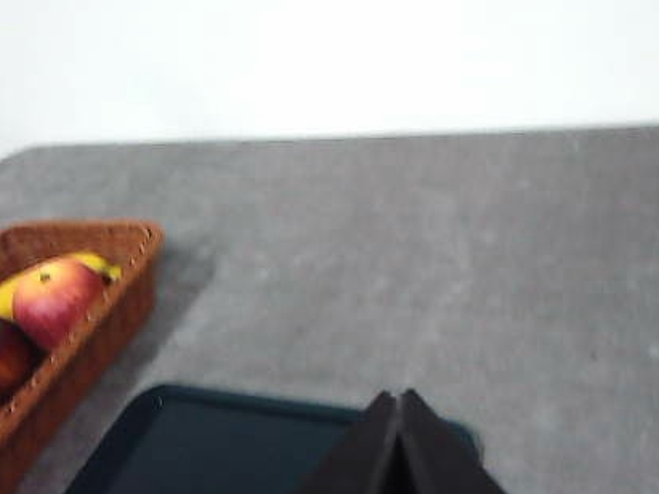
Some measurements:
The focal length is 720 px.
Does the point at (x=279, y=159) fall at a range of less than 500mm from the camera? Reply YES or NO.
NO
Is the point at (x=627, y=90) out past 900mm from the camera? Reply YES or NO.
NO
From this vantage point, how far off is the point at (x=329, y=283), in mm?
604mm
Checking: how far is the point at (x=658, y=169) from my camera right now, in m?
0.598m
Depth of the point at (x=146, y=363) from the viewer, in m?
0.591m
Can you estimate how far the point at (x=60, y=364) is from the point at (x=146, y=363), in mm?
96mm
